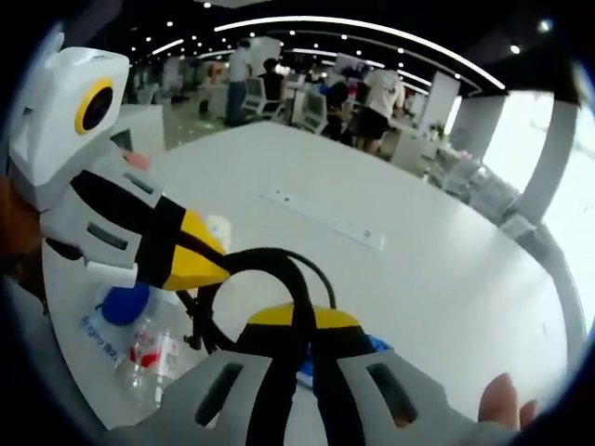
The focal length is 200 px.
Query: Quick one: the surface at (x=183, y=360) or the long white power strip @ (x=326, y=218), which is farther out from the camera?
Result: long white power strip @ (x=326, y=218)
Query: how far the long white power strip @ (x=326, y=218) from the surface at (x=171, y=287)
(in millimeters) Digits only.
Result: 366
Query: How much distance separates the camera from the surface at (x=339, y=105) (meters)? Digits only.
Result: 2.18
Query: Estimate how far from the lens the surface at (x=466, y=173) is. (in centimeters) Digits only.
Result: 169
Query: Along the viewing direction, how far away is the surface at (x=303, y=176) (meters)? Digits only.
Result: 0.56
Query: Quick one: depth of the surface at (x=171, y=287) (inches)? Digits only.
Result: 4
